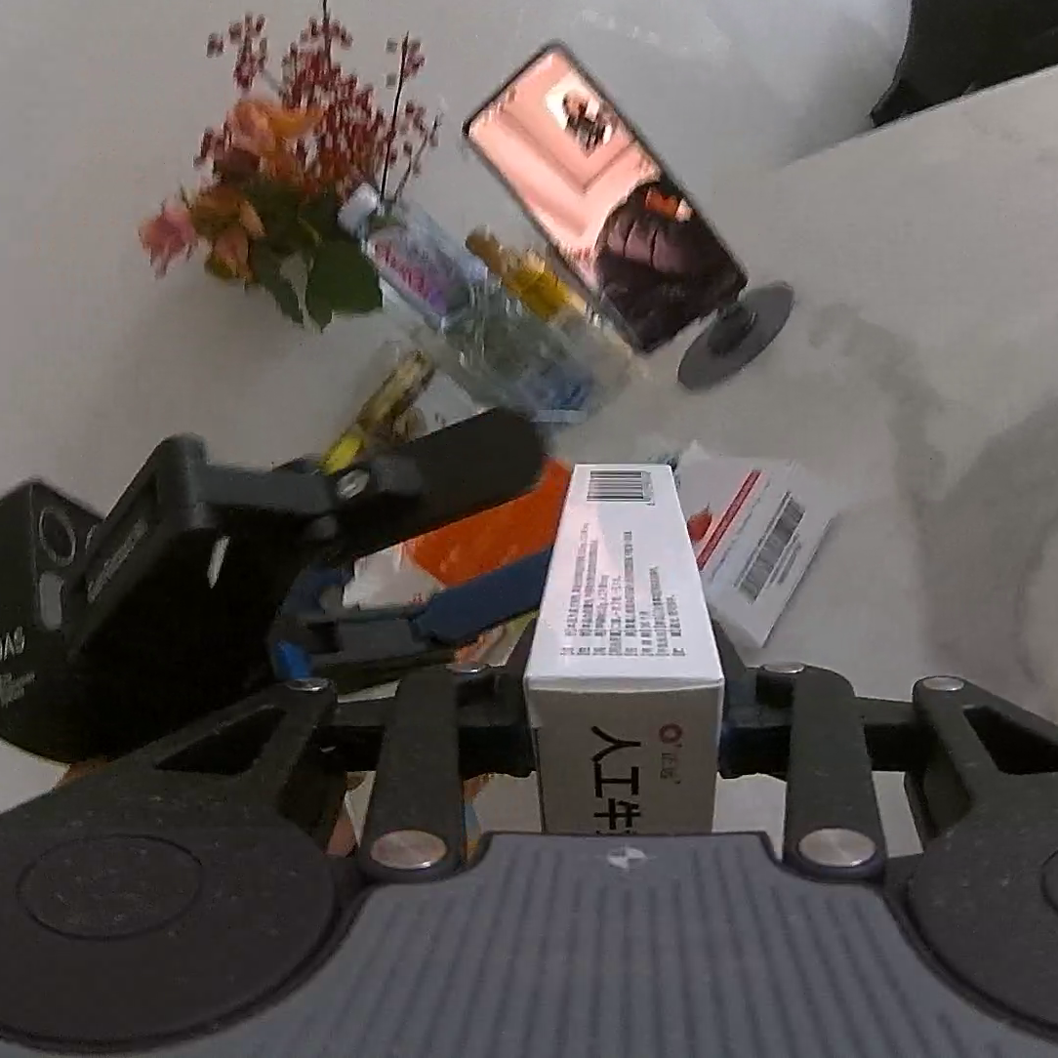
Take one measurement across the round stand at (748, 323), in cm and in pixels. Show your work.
True size ≈ 8.9 cm
Endpoints: (684, 387), (788, 284)
Size in pixels = √((788 - 684)² + (387 - 284)²) = 146 px
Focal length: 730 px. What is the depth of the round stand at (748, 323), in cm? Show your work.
Distance = focal length · true size / size in pixels = 730 · 8.9 / 146 = 44.5 cm
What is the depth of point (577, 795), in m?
0.10
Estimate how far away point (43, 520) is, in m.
0.16
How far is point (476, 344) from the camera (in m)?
0.52
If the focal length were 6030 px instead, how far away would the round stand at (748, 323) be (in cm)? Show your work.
Distance = focal length · true size / size in pixels = 6030 · 8.9 / 146 = 367.6 cm
